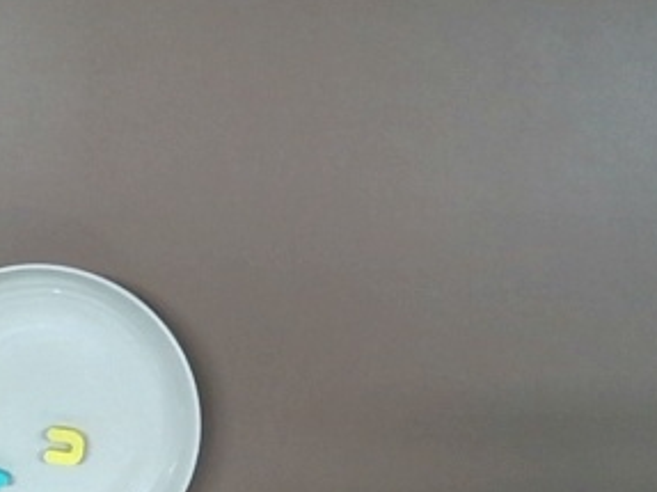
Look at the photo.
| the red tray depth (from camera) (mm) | not in this picture |
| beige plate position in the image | 111,332 |
